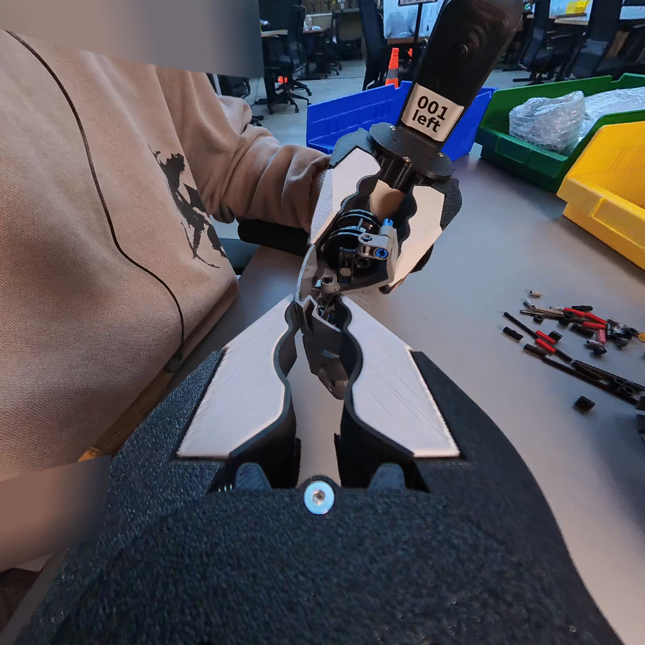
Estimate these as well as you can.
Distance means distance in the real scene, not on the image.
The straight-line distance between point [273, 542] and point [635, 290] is forty-one centimetres.
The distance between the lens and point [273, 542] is five centimetres.
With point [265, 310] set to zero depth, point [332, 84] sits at four hundred twenty-four centimetres.
